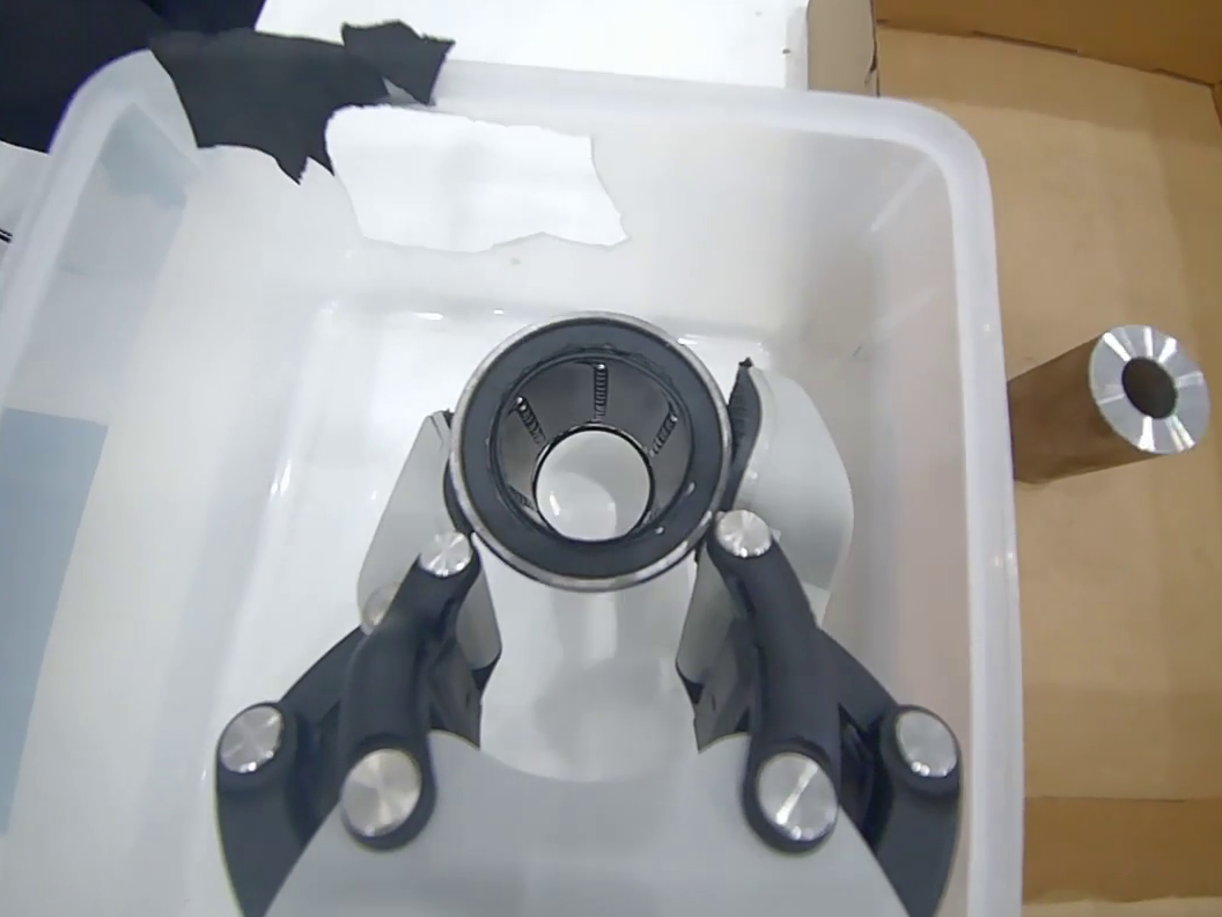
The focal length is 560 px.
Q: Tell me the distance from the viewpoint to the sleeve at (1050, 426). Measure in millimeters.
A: Roughly 160 mm.
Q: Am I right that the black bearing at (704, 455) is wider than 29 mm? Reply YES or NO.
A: YES.
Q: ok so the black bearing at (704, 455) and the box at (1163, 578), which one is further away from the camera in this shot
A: The box.
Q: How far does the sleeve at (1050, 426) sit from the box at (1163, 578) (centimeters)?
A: Roughly 8.2 cm.
